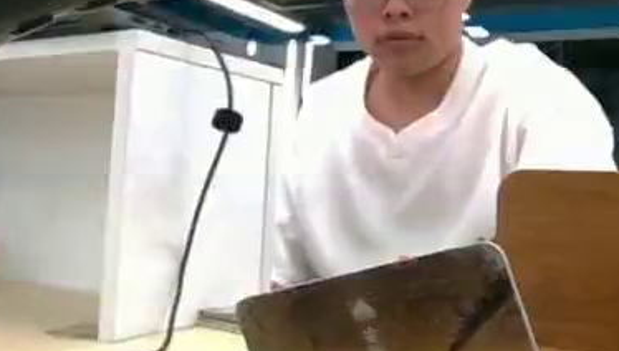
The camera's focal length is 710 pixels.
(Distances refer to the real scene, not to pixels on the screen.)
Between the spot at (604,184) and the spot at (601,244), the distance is 2 cm.
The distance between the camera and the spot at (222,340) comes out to 60 cm.
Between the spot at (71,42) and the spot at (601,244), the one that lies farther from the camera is the spot at (71,42).
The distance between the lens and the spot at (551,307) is 24 cm.
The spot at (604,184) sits 23 cm from the camera.
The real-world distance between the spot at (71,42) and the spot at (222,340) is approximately 28 cm.
